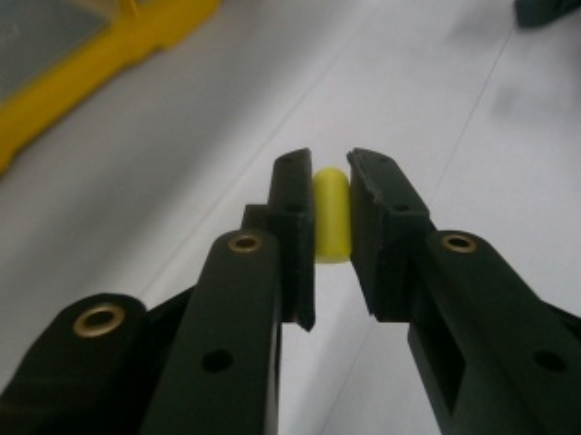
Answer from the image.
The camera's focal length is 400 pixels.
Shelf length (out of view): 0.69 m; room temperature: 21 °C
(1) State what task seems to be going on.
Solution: Gripping a small yellow object
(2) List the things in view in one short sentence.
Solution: A black gripper, a small yellow cylinder, a white surface, part of a yellow-framed object and a dark object at the top right edge.
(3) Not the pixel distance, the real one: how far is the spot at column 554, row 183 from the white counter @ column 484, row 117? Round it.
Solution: about 6 centimeters
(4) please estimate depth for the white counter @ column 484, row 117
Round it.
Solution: about 24 centimeters
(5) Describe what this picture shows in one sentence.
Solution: A black robotic gripper holds a small yellow cylindrical object between its jaws above a white surface, with part of a yellow-framed object at the upper left.
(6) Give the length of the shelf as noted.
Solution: 0.69 m
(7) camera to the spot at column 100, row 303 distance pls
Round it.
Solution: about 7 centimeters
